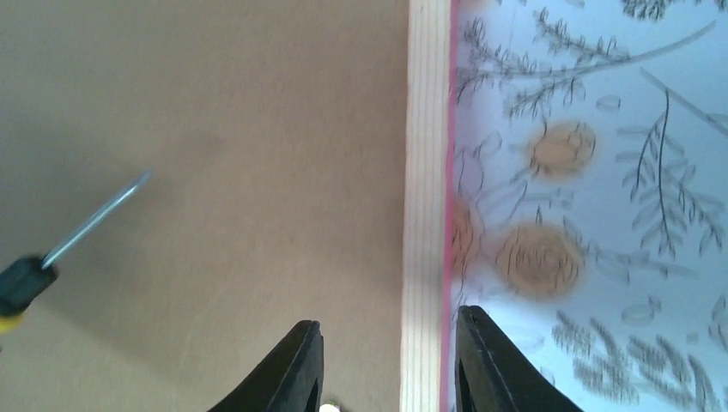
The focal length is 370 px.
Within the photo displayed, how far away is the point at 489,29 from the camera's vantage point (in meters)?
0.135

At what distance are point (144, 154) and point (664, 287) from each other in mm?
217

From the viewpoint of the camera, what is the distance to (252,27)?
155mm

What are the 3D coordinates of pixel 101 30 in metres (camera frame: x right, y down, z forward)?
(-0.135, -0.092, 0.187)

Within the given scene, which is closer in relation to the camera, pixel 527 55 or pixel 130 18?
pixel 527 55

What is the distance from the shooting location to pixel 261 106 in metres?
0.154

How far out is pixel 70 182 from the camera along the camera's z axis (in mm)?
194

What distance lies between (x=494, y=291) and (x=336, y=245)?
0.202ft

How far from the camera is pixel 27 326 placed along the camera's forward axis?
0.674 feet

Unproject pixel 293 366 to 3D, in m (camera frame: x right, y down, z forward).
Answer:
(-0.014, 0.030, 0.071)

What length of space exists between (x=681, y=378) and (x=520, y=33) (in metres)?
0.127

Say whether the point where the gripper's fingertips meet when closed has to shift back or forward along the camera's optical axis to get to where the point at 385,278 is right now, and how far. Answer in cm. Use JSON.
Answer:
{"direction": "forward", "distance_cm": 4.1}

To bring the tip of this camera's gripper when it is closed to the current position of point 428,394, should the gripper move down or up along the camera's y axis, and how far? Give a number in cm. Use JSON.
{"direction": "down", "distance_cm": 3.2}

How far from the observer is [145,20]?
17.6 cm

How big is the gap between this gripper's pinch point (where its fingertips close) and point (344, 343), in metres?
0.050

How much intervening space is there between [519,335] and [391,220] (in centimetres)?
6.2

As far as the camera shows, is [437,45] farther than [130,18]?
No

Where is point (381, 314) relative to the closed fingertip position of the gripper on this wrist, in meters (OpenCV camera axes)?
(0.004, 0.005, 0.041)

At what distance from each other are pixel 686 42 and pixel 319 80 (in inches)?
4.85

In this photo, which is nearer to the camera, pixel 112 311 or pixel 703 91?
pixel 703 91

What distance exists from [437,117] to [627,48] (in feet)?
0.214

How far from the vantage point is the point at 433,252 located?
0.133m

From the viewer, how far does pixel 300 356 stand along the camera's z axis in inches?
2.94

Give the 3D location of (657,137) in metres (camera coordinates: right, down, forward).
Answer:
(0.095, -0.023, 0.118)

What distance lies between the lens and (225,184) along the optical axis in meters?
0.159
